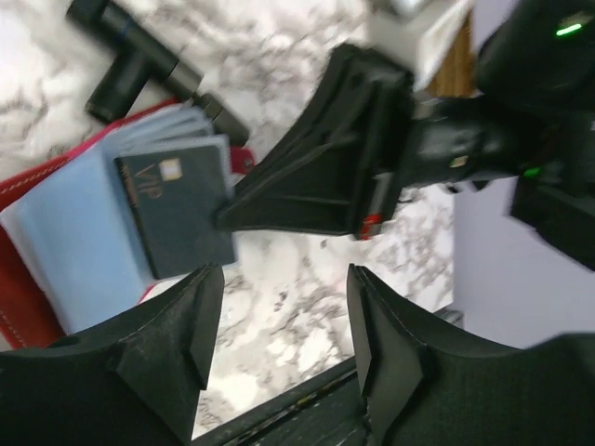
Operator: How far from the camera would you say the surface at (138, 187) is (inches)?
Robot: around 7.7 inches
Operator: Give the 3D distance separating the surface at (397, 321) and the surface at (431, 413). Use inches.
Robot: around 1.1 inches
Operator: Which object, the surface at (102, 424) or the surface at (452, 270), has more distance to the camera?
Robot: the surface at (452, 270)
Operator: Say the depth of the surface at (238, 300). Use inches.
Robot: around 11.9 inches
